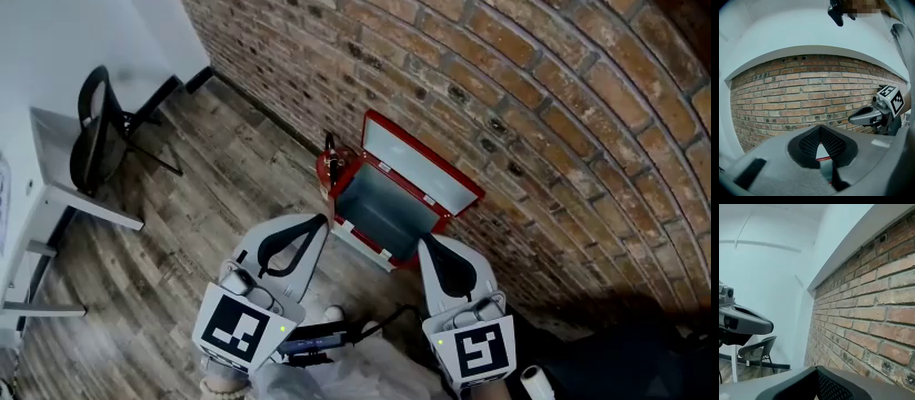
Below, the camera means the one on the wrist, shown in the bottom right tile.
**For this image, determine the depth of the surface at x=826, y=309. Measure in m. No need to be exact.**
Around 0.94 m.

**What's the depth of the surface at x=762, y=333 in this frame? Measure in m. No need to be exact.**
Around 0.16 m.

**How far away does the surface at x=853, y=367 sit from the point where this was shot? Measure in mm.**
Around 379 mm.

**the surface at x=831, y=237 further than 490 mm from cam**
Yes.

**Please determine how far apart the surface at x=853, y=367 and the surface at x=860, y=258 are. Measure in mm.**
Around 595 mm.

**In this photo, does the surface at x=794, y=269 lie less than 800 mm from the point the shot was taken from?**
No.

